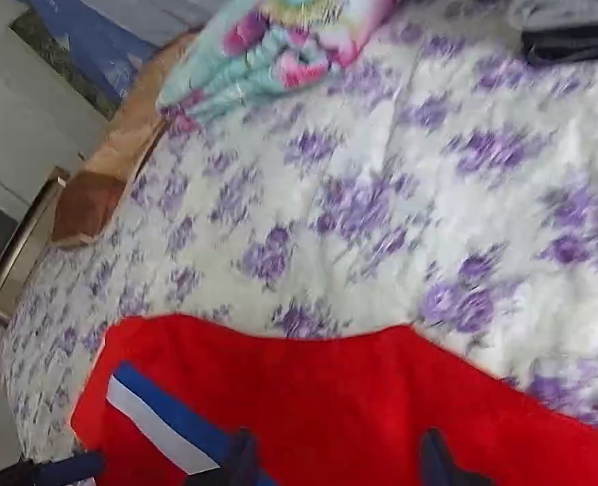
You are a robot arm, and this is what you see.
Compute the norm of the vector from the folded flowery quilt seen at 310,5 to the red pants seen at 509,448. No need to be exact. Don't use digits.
Forty-two centimetres

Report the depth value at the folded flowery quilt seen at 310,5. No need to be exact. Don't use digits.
Thirty-eight centimetres

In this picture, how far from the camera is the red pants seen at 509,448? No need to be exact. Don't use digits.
Twelve centimetres

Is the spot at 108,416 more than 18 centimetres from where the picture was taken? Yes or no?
Yes

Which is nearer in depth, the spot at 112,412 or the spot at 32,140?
The spot at 112,412

